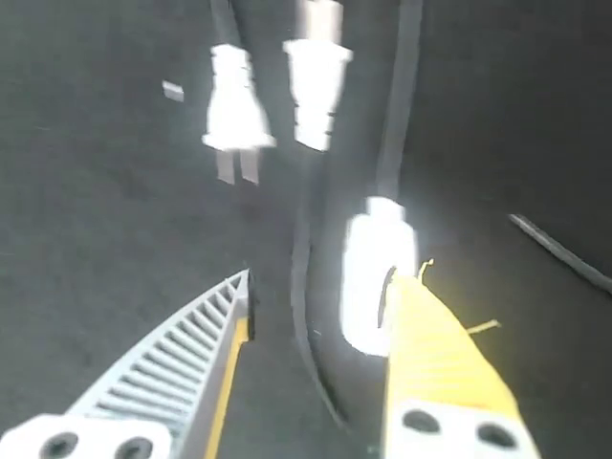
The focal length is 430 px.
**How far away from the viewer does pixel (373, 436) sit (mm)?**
202 millimetres

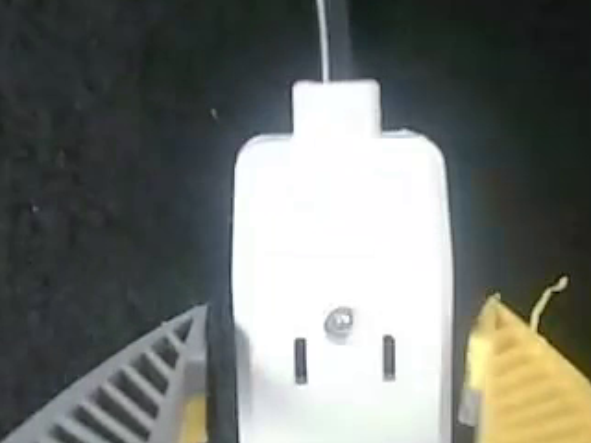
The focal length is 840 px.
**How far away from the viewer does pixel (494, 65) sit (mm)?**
134 millimetres

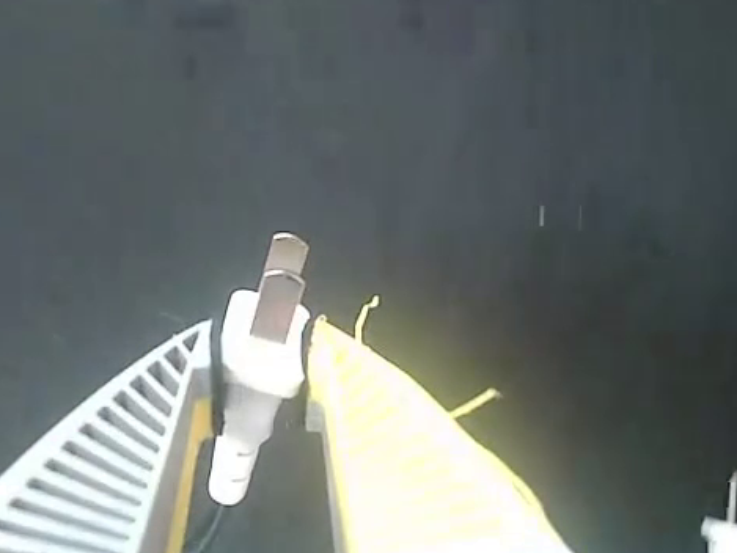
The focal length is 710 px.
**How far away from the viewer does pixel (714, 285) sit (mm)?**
255 millimetres

